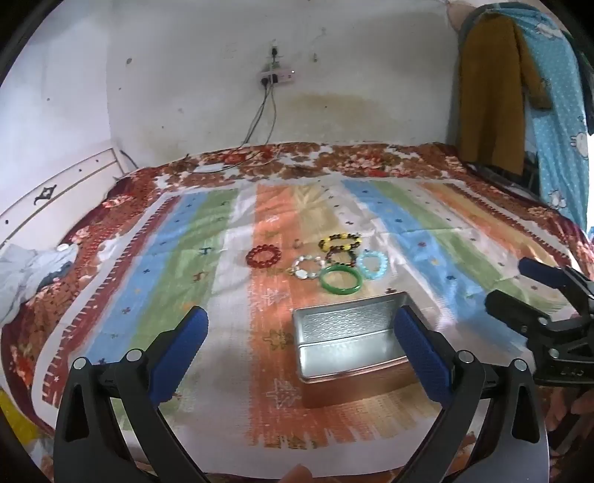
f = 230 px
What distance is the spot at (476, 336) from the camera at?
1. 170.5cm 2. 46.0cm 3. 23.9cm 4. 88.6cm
3
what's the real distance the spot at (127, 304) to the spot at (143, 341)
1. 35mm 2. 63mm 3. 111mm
3
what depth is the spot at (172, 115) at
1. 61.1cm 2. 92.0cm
2
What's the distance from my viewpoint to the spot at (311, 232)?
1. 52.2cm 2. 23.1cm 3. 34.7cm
1
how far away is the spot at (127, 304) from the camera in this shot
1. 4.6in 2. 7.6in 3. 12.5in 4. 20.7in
3
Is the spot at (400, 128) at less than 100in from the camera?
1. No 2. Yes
2
